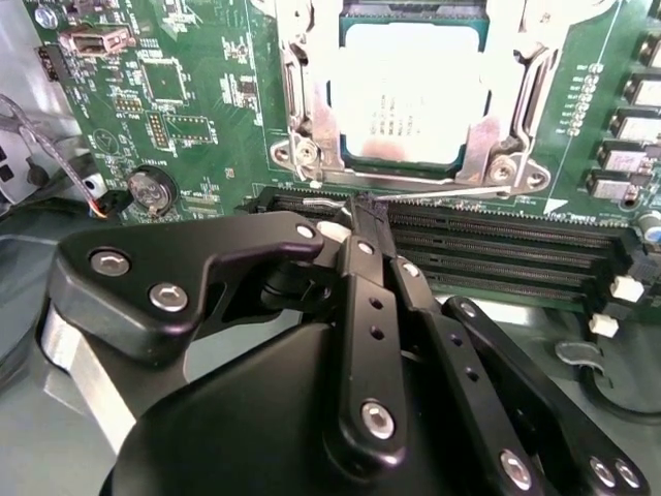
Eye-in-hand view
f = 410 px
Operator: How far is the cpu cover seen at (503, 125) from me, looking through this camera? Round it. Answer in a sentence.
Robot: The scene depth at the cpu cover seen at (503, 125) is 0.13 m.
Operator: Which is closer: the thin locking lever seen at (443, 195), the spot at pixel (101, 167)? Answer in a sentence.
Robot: Of the thin locking lever seen at (443, 195) and the spot at pixel (101, 167), the one in front from the camera's view is the thin locking lever seen at (443, 195).
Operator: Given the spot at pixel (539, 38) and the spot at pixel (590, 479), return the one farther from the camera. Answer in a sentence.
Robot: Comparing the spot at pixel (590, 479) and the spot at pixel (539, 38), the more distant object is the spot at pixel (539, 38).
